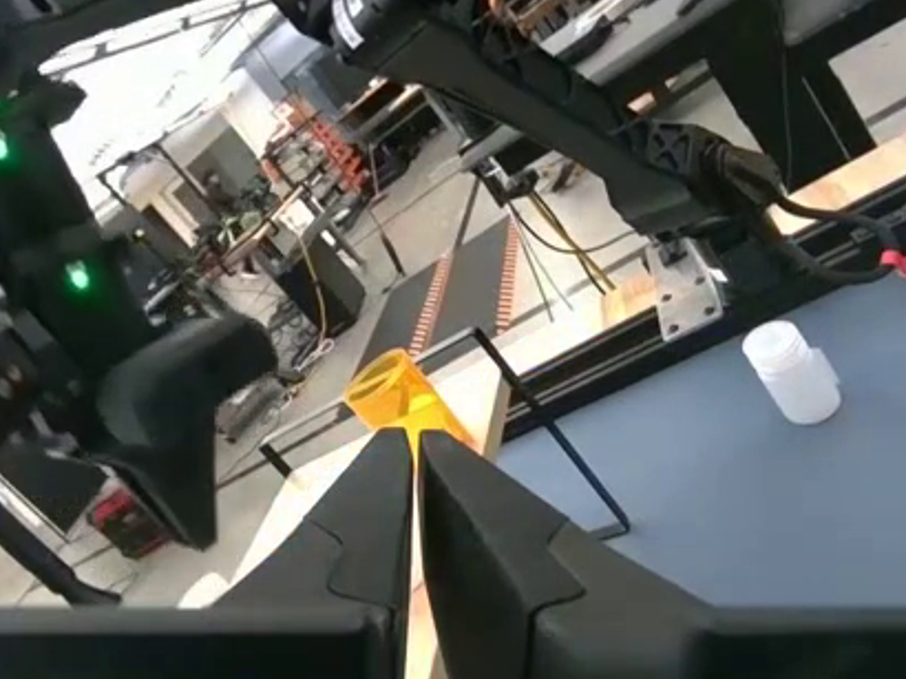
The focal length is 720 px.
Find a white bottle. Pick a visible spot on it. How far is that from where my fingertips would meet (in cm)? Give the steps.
Where the fingertips would meet: at (415, 459), depth ≈ 11.0 cm
White bottle: at (792, 363), depth ≈ 42.3 cm
Ahead = object depth - fingertip depth = 42.3 - 11.0 = 31.3 cm
Right of the fingertips ≈ 25.4 cm
Down from the fingertips ≈ -0.1 cm
Straight-line distance = √(ahead² + right² + down²) = √(31.3² + 25.4² + (-0.1)²) = 40.3 cm
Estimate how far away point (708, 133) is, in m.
0.507
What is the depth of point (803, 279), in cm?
52.4
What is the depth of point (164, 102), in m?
4.094
